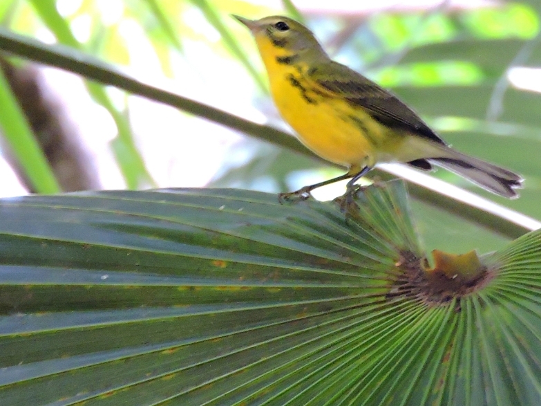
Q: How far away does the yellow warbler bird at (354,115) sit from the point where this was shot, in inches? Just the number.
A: 16.9
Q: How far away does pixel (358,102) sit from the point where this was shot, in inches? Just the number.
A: 17.0
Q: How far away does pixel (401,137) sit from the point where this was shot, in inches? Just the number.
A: 17.0
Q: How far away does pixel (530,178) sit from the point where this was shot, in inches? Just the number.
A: 18.3
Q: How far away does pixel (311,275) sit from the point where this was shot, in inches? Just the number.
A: 10.9
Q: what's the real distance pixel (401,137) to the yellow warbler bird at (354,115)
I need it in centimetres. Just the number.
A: 1.8
